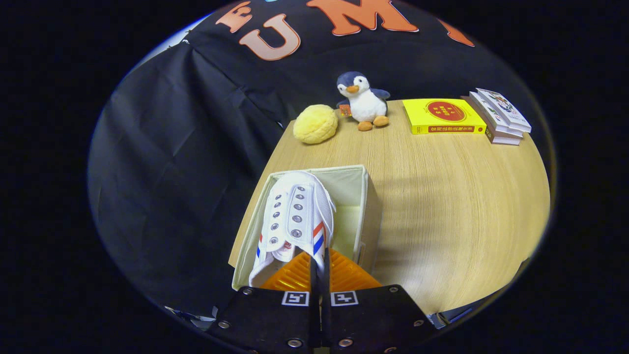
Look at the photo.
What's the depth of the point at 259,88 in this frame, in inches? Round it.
29 in.

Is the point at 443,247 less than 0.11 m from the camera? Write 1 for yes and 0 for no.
0

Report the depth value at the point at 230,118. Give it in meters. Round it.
0.77 m.

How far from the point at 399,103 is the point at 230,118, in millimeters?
882 mm.

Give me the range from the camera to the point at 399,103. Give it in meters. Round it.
0.49 m.

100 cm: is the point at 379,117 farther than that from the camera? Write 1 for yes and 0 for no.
0

